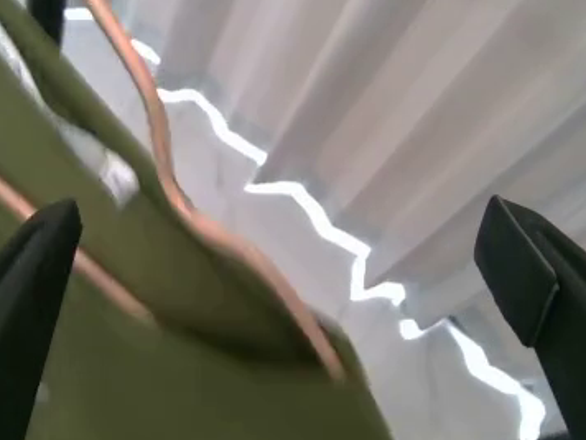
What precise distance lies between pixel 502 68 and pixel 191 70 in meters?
0.817

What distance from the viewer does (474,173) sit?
1178 millimetres

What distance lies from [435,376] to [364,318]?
0.237m

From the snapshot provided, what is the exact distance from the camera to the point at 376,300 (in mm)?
1443

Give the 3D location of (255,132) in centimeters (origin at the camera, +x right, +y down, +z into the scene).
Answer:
(-10.9, -24.5, 149.1)

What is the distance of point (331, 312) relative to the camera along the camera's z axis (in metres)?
1.365

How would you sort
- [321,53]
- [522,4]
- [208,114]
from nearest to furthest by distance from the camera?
[522,4], [321,53], [208,114]

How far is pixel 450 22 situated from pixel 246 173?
2.190 feet

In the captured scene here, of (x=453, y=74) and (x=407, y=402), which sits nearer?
(x=453, y=74)

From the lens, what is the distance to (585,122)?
3.275 feet

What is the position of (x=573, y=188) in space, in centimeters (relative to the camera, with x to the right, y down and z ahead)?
(52.7, -5.9, 106.3)

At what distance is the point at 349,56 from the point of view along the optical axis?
1.205 m

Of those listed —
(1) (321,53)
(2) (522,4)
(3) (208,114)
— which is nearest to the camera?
(2) (522,4)

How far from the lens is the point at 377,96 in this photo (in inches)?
48.39

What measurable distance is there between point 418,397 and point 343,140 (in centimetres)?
66.7

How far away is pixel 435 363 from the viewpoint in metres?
1.428

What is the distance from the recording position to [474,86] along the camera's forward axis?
1.086 metres

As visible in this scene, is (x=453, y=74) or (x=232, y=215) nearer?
(x=453, y=74)

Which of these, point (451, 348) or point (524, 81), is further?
point (451, 348)

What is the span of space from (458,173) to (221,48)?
26.93 inches

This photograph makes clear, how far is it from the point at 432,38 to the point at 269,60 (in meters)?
0.415

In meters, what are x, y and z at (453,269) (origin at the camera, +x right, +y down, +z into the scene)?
(0.368, 0.114, 1.286)

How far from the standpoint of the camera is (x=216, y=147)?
1502mm
